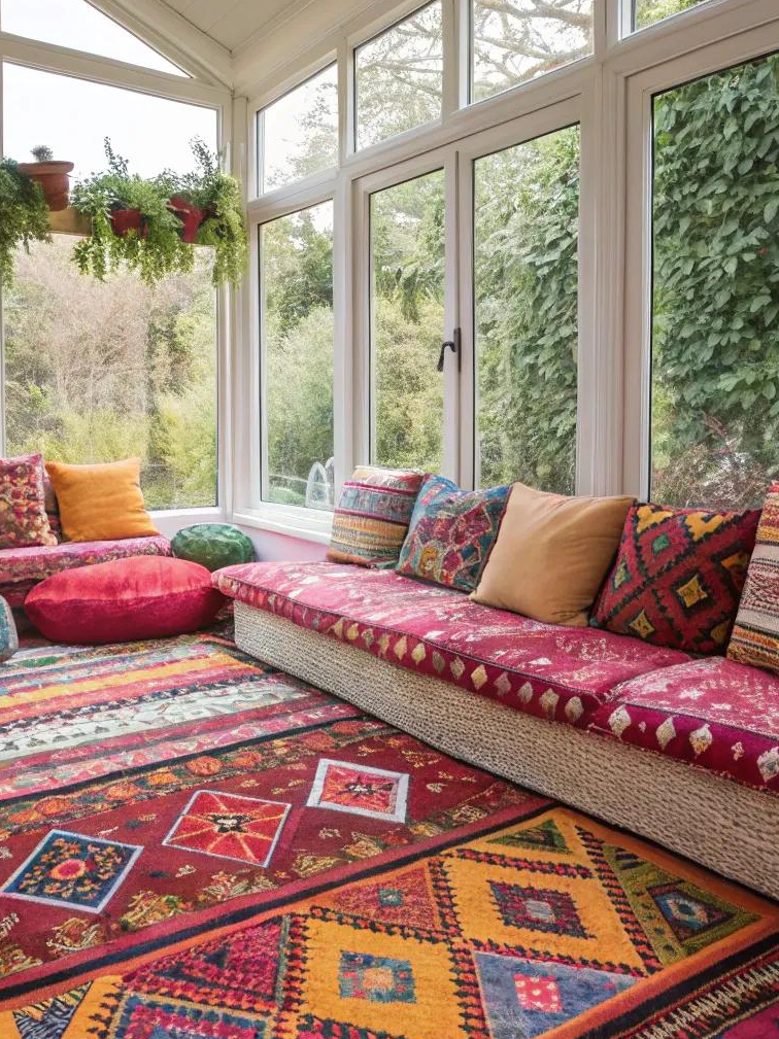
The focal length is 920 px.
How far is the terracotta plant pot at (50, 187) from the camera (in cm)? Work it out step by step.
Edges: (19, 170), (73, 170)
Actual size ≈ 28.0 cm
Apparent size = 73 - 19 = 54 px
Depth = focal length * actual size / apparent size = 920 * 28.0 / 54 = 477.0 cm
